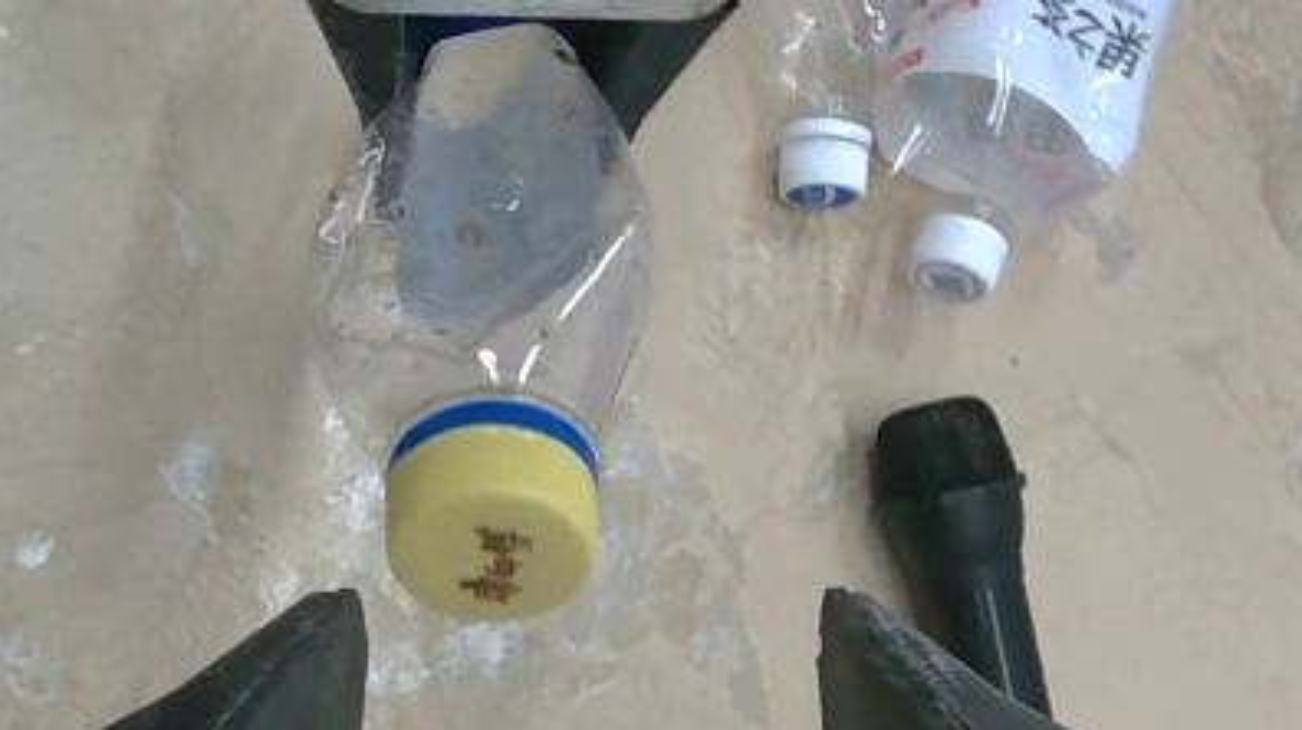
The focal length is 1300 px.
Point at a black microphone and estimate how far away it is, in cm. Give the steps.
Location: (945, 478)
Edges: (899, 568), (1020, 555)
Size in pixels = √((1020 − 899)² + (568 − 555)²) = 122 px
Physical size ≈ 3.9 cm
Depth = focal length × physical size ÷ size in pixels = 1300 × 3.9 ÷ 122 = 41.6 cm
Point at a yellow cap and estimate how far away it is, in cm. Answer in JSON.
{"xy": [491, 481], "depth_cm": 17.2}
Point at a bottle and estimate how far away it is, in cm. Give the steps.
Location: (484, 231)
Edges: (313, 322), (642, 322)
Size in pixels = 642 − 313 = 329 px
Physical size ≈ 5.2 cm
Depth = focal length × physical size ÷ size in pixels = 1300 × 5.2 ÷ 329 = 20.5 cm
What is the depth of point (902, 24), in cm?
45.6
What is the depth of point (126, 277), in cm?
36.9
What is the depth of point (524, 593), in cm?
18.4
